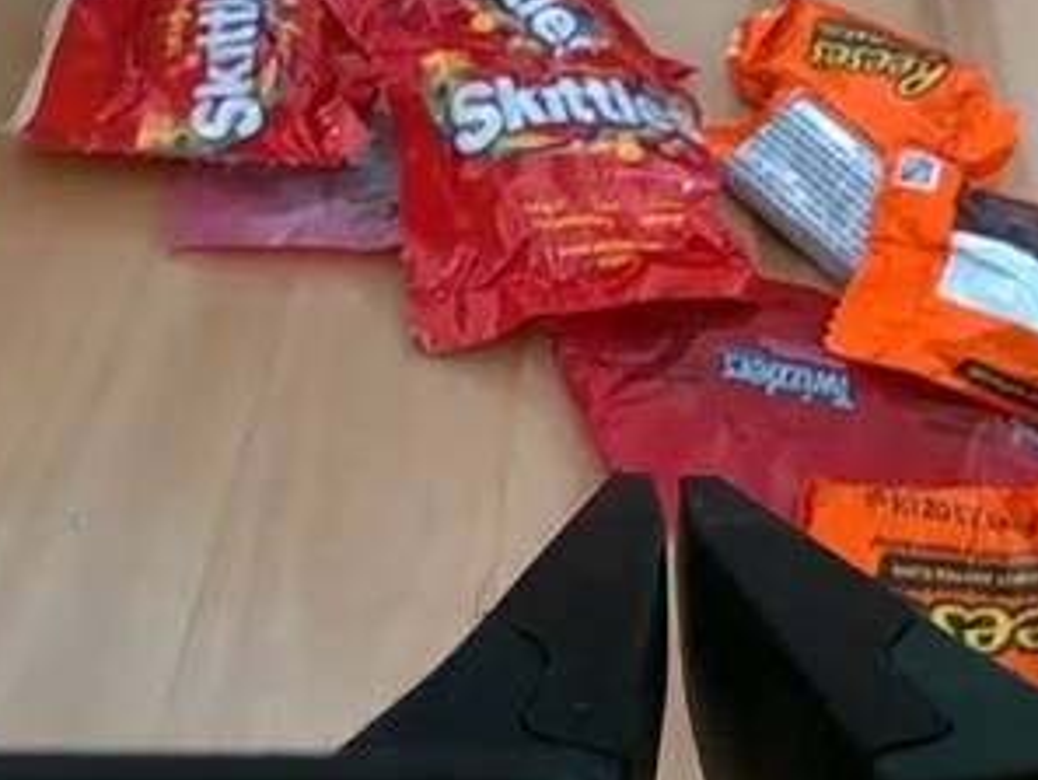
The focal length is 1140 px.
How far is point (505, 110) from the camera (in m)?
0.23
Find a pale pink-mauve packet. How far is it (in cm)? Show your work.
Position in the image: (242, 208)
Endpoints: (179, 181), (396, 181)
Span in the image = 396 - 179 = 217 px
Actual span ≈ 4.4 cm
Distance = focal length · actual span / span in the image = 1140 · 4.4 / 217 = 23.1 cm
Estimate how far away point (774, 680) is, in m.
0.07
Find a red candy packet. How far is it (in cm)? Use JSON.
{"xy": [711, 383], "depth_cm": 21.5}
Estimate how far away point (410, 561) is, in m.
0.19
